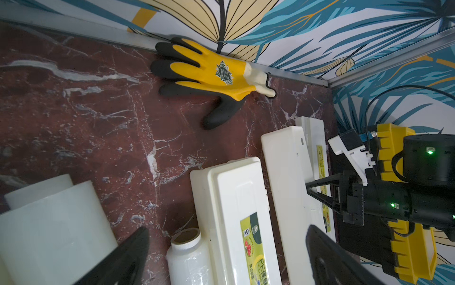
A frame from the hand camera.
<question>how should the end effector move to reach the yellow glove at x=211, y=74, relative to itself</question>
<answer>Left: 0.027 m, up: 0.061 m and forward: 0.238 m</answer>
